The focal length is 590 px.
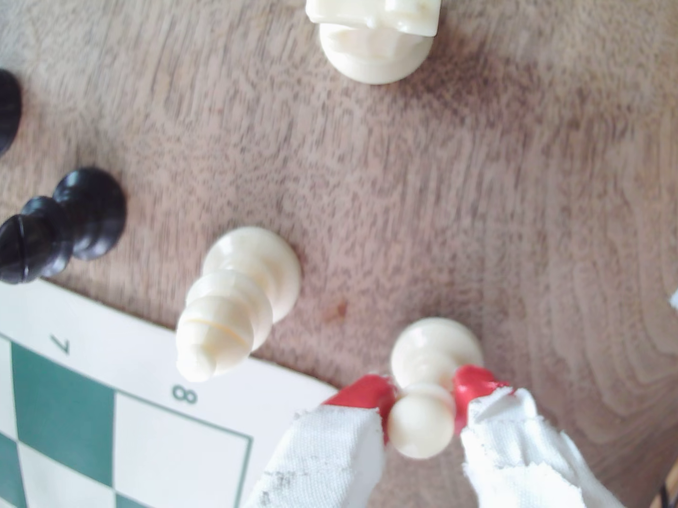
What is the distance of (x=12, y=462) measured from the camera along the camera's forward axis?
0.473ft

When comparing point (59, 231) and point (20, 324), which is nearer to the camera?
point (59, 231)

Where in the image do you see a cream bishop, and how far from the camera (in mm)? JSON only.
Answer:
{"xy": [235, 302], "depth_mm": 93}

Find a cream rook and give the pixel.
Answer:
(374, 38)

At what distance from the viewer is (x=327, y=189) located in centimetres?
11.5

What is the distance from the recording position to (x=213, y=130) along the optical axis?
11.4 cm

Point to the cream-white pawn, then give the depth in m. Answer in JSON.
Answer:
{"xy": [426, 380], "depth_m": 0.106}

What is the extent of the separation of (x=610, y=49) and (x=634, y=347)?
0.219 feet

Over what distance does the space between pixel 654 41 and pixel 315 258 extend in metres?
0.09

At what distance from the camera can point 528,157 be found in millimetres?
110

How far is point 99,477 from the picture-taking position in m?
0.14

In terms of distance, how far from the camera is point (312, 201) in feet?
0.38

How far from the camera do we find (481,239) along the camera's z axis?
0.11 m

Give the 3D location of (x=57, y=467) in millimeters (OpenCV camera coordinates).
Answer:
(-87, 63, 141)

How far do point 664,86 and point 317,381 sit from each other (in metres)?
0.10

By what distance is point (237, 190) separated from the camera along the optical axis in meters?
0.12

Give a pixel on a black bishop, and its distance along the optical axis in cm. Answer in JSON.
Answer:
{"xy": [54, 230], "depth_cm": 9.5}

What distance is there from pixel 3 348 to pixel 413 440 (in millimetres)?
115

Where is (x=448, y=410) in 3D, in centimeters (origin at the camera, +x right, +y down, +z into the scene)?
(1.9, 2.8, 9.9)
